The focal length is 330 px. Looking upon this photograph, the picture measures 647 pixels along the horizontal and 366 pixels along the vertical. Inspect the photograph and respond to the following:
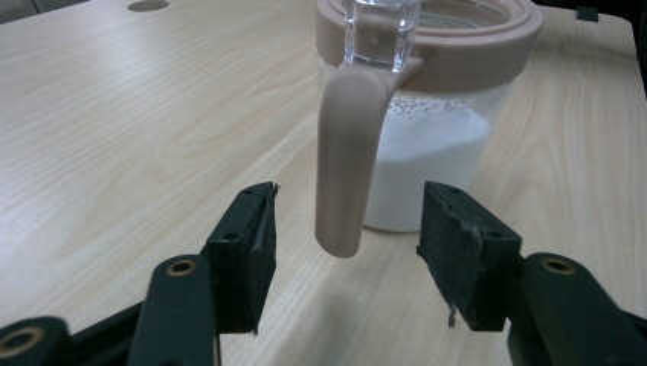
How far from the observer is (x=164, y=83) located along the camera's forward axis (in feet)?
0.884

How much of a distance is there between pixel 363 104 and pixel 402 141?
0.043 metres

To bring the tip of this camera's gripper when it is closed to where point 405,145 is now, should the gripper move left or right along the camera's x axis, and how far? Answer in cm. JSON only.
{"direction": "right", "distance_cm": 2.1}

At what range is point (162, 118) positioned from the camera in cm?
23.3

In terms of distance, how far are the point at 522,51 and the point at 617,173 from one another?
151 mm

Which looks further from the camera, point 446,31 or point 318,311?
point 318,311

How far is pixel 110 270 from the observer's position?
14.5 cm

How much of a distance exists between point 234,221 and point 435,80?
7.1 centimetres

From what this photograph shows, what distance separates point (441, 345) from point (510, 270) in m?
0.069

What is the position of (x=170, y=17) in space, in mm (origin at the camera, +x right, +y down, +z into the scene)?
(-182, -197, 390)

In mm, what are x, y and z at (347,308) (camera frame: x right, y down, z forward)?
(10, 51, 134)

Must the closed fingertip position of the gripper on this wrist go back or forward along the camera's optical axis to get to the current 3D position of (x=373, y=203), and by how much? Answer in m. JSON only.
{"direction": "forward", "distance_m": 0.037}

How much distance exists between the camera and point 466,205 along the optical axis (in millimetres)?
83

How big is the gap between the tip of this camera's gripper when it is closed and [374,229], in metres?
0.055

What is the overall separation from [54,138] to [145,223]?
0.112 meters

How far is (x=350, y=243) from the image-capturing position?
0.387ft

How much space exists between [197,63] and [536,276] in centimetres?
31.0

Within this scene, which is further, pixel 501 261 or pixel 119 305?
pixel 119 305

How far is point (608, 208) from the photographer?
0.579 ft

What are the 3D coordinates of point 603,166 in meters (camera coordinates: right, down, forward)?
(0.172, -0.010, 0.202)

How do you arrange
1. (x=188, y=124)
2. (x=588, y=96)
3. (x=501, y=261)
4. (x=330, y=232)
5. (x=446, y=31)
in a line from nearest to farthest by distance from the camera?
(x=501, y=261)
(x=446, y=31)
(x=330, y=232)
(x=188, y=124)
(x=588, y=96)

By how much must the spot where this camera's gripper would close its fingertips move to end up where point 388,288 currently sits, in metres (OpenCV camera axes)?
(0.018, 0.037, 0.027)

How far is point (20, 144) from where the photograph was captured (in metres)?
0.209

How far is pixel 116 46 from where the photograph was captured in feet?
1.067

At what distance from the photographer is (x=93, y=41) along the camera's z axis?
33.3cm

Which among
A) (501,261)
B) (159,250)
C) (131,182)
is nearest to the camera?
(501,261)

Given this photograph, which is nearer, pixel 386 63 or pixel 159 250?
pixel 386 63
